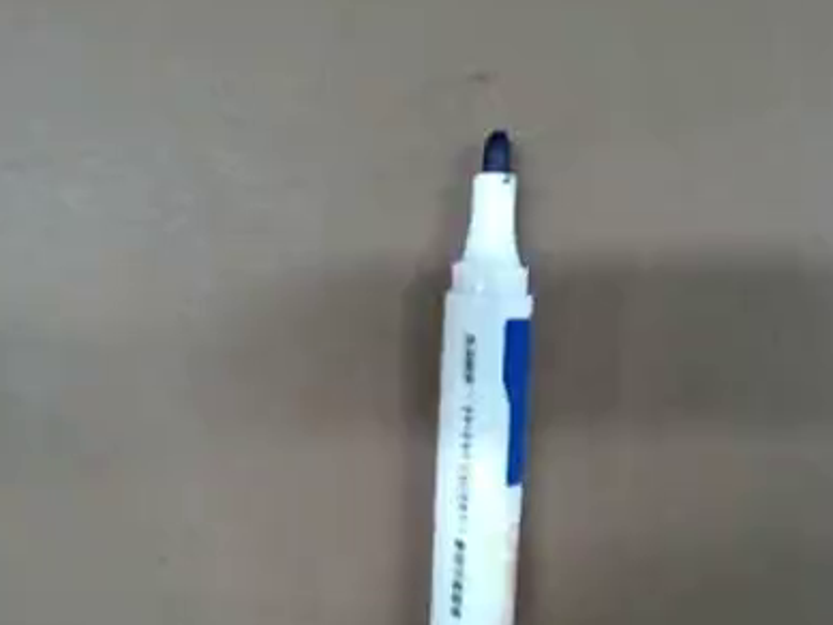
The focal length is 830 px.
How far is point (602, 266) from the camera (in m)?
0.14
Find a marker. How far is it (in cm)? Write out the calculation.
Location: (485, 364)
Opposite edges: (436, 512), (519, 516)
Span in pixels = √((519 − 436)² + (516 − 512)²) = 83 px
Real span ≈ 1.4 cm
Depth = focal length × real span / span in pixels = 830 × 1.4 / 83 = 14.0 cm
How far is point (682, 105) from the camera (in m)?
0.14
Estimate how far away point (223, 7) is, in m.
0.14
